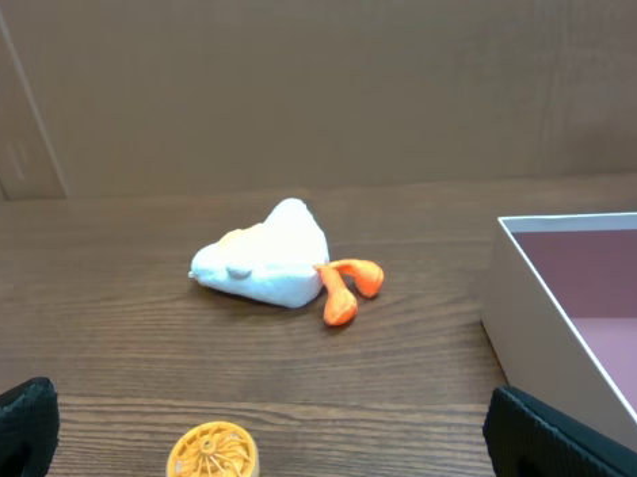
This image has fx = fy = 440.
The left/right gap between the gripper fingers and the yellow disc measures 0.034 meters to the left.
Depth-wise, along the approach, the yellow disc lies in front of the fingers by 0.099 meters.
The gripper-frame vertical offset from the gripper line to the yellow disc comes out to 0.141 meters down.
